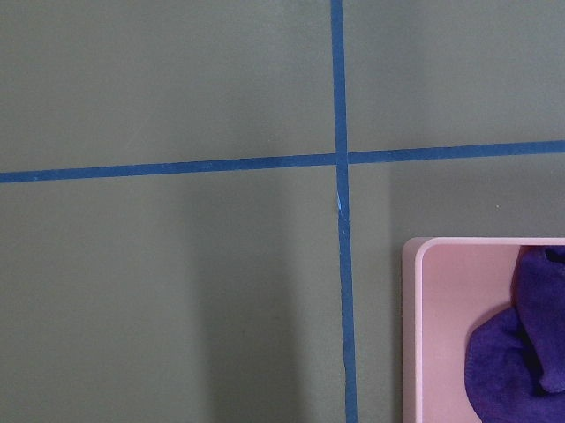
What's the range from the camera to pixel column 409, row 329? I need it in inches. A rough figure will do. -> 12 in
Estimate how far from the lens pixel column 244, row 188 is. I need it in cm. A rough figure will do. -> 37 cm
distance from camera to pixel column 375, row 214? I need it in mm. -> 357 mm
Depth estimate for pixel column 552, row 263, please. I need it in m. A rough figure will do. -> 0.32 m
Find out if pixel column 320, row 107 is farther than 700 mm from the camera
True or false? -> false
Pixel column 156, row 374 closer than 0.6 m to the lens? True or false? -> true
